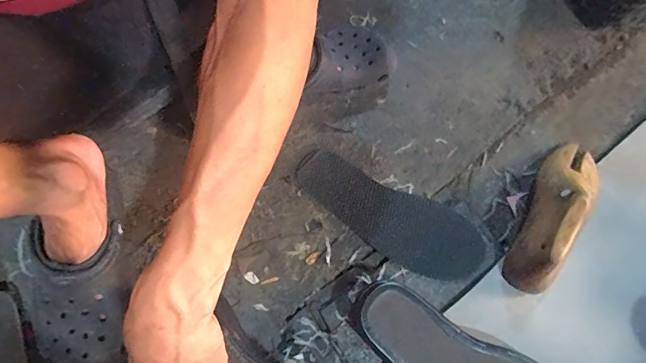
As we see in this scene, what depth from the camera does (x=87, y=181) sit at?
1.427 feet

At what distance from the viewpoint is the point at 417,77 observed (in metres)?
0.59

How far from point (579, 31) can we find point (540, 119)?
0.17 metres

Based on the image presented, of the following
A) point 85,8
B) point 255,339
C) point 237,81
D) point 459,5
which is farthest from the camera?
point 459,5

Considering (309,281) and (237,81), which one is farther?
(309,281)

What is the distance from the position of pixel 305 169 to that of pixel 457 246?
21.8 centimetres

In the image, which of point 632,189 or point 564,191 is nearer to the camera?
point 564,191

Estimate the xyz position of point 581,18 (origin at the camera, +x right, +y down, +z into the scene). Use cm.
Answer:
(39.7, -25.1, 63.0)

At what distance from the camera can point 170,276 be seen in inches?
11.55

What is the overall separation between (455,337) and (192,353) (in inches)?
10.53

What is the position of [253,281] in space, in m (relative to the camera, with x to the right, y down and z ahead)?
(-0.086, 0.124, 0.509)

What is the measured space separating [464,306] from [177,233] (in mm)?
347

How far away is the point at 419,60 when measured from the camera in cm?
59.9

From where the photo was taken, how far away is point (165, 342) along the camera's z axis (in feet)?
0.99

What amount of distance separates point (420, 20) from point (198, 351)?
0.55 metres

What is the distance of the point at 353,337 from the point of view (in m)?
0.48

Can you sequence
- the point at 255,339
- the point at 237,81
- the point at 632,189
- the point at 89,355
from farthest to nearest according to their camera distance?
the point at 632,189
the point at 255,339
the point at 89,355
the point at 237,81

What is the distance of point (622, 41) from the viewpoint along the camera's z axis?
0.63 metres

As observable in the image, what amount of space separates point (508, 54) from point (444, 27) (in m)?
0.10

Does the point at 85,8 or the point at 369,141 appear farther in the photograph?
the point at 369,141

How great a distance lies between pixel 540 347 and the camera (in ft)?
1.53

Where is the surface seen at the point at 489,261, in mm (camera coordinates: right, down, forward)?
(202, 97, 499)

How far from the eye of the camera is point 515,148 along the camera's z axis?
22.91 inches
